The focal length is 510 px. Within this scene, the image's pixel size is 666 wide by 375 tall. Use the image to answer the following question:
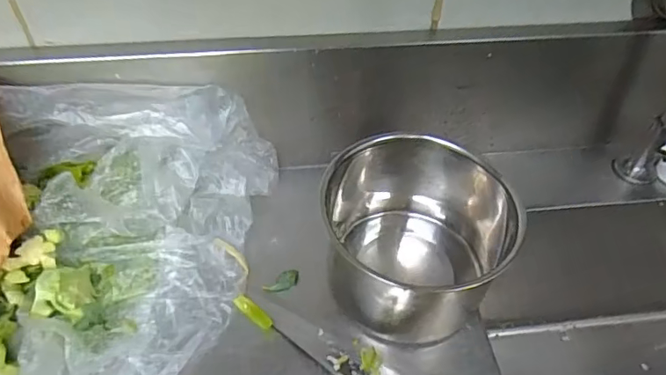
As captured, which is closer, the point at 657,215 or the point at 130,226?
the point at 130,226

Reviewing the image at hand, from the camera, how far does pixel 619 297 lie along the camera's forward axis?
845 millimetres

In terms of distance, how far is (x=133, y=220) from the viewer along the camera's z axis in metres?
0.477

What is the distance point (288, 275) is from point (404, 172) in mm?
158

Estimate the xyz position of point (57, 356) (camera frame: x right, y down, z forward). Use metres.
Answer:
(-0.225, 0.138, 0.418)

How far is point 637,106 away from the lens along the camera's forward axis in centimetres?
64.3

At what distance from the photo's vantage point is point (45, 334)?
16.85 inches

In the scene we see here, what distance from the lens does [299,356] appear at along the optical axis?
0.470m

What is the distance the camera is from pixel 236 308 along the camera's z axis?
19.50 inches

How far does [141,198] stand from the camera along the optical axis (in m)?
0.496

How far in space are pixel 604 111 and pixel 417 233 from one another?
31.2 centimetres

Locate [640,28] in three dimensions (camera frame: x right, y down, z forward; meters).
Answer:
(0.335, -0.172, 0.556)

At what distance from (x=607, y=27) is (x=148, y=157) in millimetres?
514

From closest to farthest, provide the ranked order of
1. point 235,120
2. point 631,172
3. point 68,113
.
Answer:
point 68,113 → point 235,120 → point 631,172

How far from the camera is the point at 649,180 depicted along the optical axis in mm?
636

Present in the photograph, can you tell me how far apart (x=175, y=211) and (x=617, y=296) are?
726 mm

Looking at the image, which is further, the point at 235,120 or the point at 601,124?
the point at 601,124

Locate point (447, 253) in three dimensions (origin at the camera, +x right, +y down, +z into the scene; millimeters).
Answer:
(122, 70, 545)

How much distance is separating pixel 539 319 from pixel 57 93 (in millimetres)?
745

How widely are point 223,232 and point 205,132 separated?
0.108 meters

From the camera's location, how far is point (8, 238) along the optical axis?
0.428 metres

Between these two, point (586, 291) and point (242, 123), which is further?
point (586, 291)

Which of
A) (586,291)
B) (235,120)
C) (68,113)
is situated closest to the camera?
(68,113)
